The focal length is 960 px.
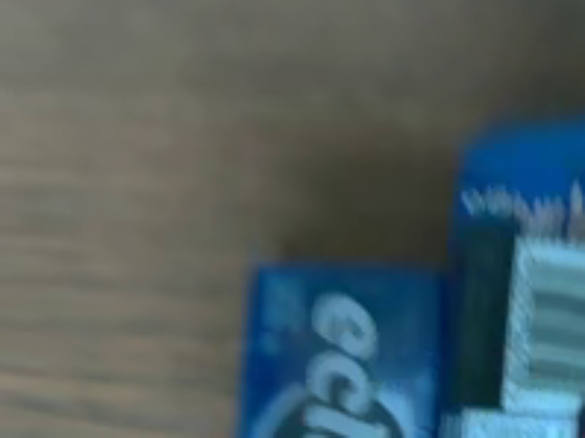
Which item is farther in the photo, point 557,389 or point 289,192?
point 289,192

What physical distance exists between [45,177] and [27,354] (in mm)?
38

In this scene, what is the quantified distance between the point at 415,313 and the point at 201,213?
0.059m

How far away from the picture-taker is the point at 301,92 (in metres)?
0.213

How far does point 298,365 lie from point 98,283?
57 millimetres

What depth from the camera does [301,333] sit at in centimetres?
17.6

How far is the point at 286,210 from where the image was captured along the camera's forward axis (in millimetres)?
207

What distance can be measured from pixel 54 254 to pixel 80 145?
0.081 ft

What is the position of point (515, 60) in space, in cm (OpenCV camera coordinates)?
(4.9, -3.4, 20.5)

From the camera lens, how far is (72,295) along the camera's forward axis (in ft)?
0.694

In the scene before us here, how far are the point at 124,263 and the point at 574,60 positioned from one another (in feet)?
0.345

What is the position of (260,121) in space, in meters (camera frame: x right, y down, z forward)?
(-0.006, -0.021, 0.213)

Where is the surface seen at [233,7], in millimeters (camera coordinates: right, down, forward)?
(-12, -46, 221)

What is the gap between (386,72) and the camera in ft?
0.689

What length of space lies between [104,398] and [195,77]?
0.235 feet

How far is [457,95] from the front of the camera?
205 mm

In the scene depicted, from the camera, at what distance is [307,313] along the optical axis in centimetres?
17.7

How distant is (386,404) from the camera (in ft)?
0.553

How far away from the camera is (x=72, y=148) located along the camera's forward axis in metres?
0.220
